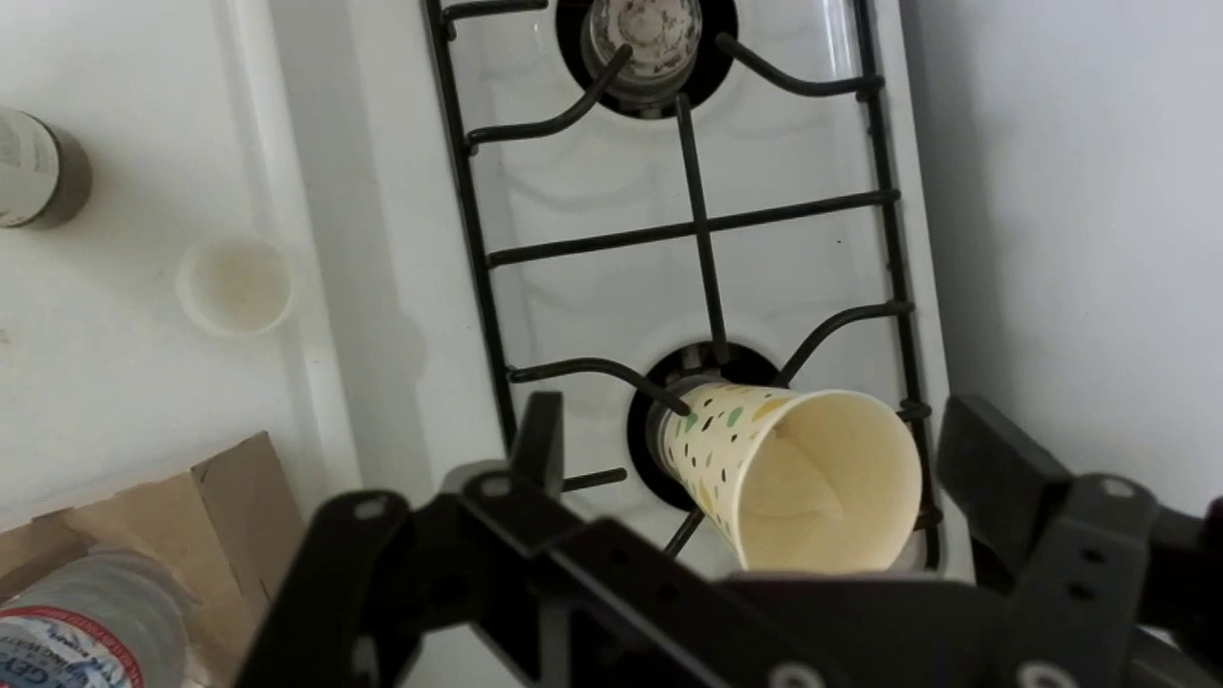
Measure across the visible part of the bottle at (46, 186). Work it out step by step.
True span ~ 4.1 cm
Endpoints: (46, 124), (46, 227)
Span in the image = 227 - 124 = 103 px
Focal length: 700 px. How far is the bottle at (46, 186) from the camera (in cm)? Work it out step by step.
Depth = focal length * true span / span in the image = 700 * 4.1 / 103 = 27.9 cm
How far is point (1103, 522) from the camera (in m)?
0.106
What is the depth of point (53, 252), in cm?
29.8
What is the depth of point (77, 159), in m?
0.291
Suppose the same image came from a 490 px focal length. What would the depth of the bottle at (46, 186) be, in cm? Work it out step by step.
Depth = focal length * true span / span in the image = 490 * 4.1 / 103 = 19.5 cm
